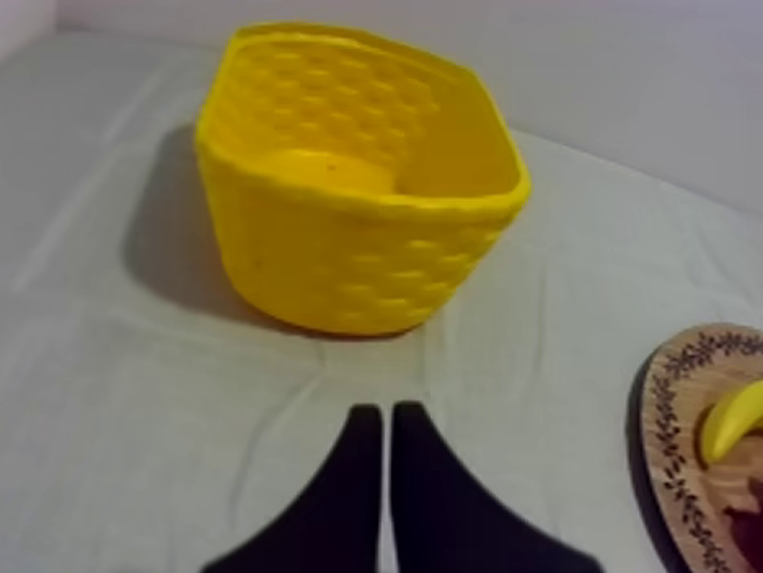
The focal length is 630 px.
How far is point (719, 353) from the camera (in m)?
0.46
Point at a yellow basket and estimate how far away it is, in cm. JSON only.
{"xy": [364, 172], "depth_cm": 51.8}
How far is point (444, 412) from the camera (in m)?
0.37
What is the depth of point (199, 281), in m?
0.40
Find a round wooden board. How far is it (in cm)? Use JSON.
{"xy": [714, 356], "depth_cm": 45.8}
